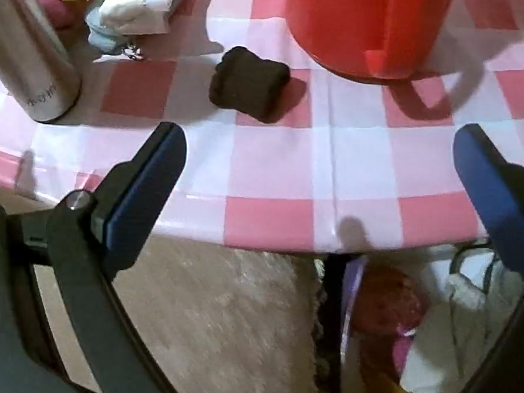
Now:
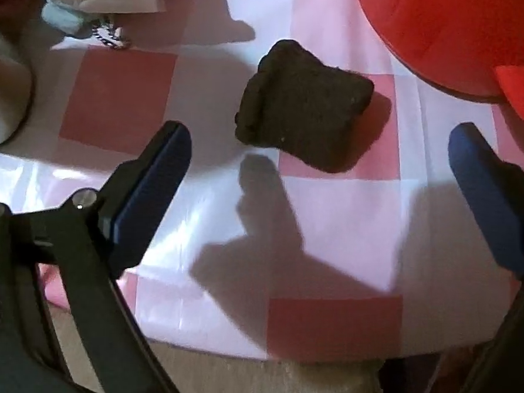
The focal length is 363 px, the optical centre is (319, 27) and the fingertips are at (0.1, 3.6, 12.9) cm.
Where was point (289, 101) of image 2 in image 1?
[238, 76]
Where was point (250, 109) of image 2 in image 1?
[216, 83]
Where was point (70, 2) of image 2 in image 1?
[112, 27]
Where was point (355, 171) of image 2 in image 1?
[282, 122]
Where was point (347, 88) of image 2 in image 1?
[271, 68]
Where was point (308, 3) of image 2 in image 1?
[258, 29]
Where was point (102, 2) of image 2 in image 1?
[132, 26]
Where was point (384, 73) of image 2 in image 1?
[304, 67]
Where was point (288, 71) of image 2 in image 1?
[238, 62]
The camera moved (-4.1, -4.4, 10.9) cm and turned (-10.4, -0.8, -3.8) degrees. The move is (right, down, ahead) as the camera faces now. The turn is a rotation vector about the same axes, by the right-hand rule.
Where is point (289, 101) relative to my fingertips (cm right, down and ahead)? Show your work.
Same point in image 1: (238, 76)
Lens distortion: small
Without the rotation = (238, 76) rotated by (10.4, 0.8, 3.8) degrees = (243, 5)
Disparity in y = 5 − 101 = -96 px
Pixels from centre = 5 − 27 = -22 px
Depth = (focal length × move down − pixels from centre × move ahead) / disparity = (363 × (-4.4) − (-22) × 10.9) / (-96) = (-1597.2 − (-239.8)) / (-96) = -1357.4 / (-96) = 14.1 cm
Right of the camera = (x − centre x) × depth / focal length = (289 − 319) × 14.1 / 363 = -1.2 cm
Down from the camera = (y − centre y) × depth / focal length = (101 − 27) × 14.1 / 363 = 2.9 cm
From the fingertips = (right, down, depth) − fingertips = (-1.2, 2.9, 14.1) − (0.1, 3.6, 12.9) = (-1.3, -0.7, 1.2) cm
Between the fingers? maybe
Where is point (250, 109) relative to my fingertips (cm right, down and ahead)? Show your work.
Same point in image 1: (216, 83)
Lens distortion: small
Without the rotation = (216, 83) rotated by (10.4, 0.8, 3.8) degrees = (221, 10)
Disparity in y = 10 − 109 = -99 px
Pixels from centre = 10 − 27 = -17 px
Depth = (focal length × move down − pixels from centre × move ahead) / disparity = (363 × (-4.4) − (-17) × 10.9) / (-99) = (-1597.2 − (-185.3)) / (-99) = -1411.9 / (-99) = 14.3 cm
Right of the camera = (x − centre x) × depth / focal length = (250 − 319) × 14.3 / 363 = -2.7 cm
Down from the camera = (y − centre y) × depth / focal length = (109 − 27) × 14.3 / 363 = 3.2 cm
From the fingertips = (right, down, depth) − fingertips = (-2.7, 3.2, 14.3) − (0.1, 3.6, 12.9) = (-2.8, -0.4, 1.4) cm
Between the fingers? maybe
